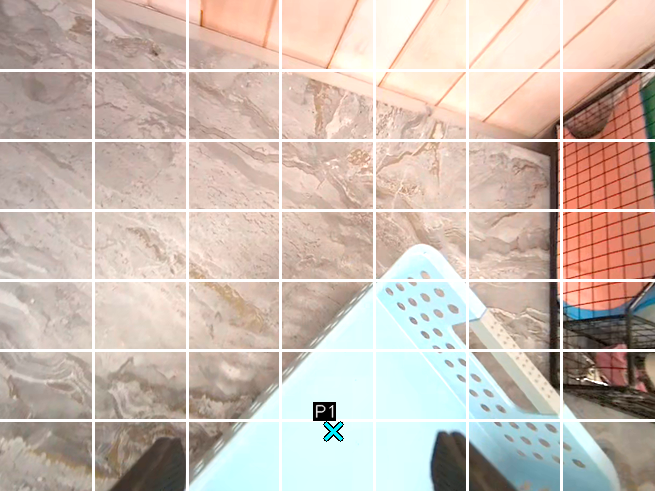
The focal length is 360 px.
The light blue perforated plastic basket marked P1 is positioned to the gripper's right.
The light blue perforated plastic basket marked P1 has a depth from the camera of 270mm.
